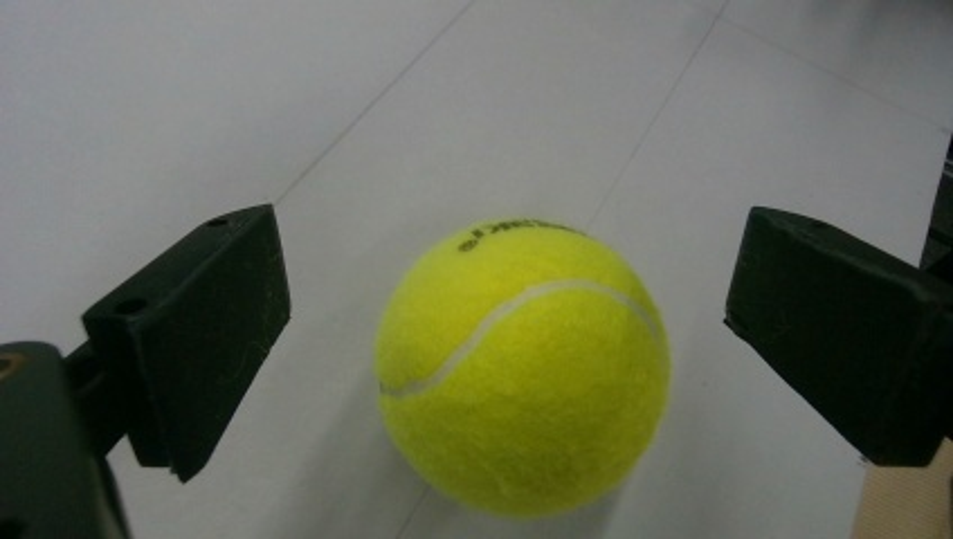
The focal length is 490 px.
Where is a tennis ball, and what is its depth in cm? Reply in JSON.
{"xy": [520, 367], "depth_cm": 8.4}
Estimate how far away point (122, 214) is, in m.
0.154
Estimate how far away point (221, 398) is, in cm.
7.2
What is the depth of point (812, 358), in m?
0.076
